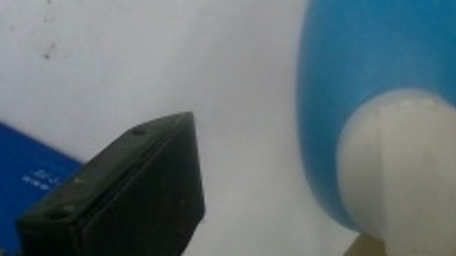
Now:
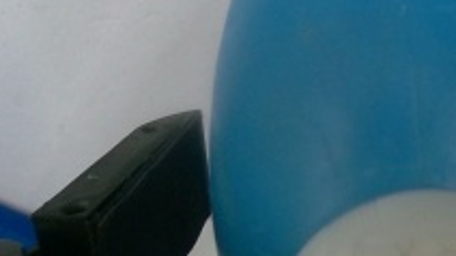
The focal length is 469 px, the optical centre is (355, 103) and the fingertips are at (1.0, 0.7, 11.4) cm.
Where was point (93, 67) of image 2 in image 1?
[163, 56]
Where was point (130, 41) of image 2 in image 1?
[192, 36]
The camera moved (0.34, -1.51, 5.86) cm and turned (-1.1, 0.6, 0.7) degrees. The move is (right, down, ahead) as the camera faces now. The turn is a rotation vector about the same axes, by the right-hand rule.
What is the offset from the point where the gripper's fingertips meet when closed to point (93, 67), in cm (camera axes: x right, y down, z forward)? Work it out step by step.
In image 1: (163, 56)
Lens distortion: small
Corrected for the turn = (163, 56) rotated by (1.1, -0.6, -0.7) degrees = (156, 49)
Disparity in x = 156 − 93 = 63 px
Pixels from centre = 156 − 355 = -199 px
Depth = (focal length × move right − pixels from centre × move ahead) / disparity = (469 × 0.34 − (-199) × 5.86) / 63 = (159.46 − (-1166.14)) / 63 = 1325.6 / 63 = 21.0 cm
Right of the camera = (x − centre x) × depth / focal length = (93 − 355) × 21.0 / 469 = -11.7 cm
Down from the camera = (y − centre y) × depth / focal length = (67 − 103) × 21.0 / 469 = -1.6 cm
From the fingertips = (right, down, depth) − fingertips = (-11.7, -1.6, 21.0) − (1.0, 0.7, 11.4) = (-12.7, -2.3, 9.6) cm
Would closing now pinch that exact spot? no
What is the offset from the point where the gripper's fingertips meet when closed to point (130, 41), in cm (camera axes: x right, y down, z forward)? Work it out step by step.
In image 1: (192, 36)
Lens distortion: small
Corrected for the turn = (192, 36) rotated by (1.1, -0.6, -0.7) degrees = (185, 29)
Disparity in x = 185 − 130 = 55 px
Pixels from centre = 185 − 355 = -170 px
Depth = (focal length × move right − pixels from centre × move ahead) / disparity = (469 × 0.34 − (-170) × 5.86) / 55 = (159.46 − (-996.2)) / 55 = 1155.66 / 55 = 21.0 cm
Right of the camera = (x − centre x) × depth / focal length = (130 − 355) × 21.0 / 469 = -10.1 cm
Down from the camera = (y − centre y) × depth / focal length = (41 − 103) × 21.0 / 469 = -2.8 cm
From the fingertips = (right, down, depth) − fingertips = (-10.1, -2.8, 21.0) − (1.0, 0.7, 11.4) = (-11.1, -3.5, 9.6) cm
Would closing now pinch that exact spot? no
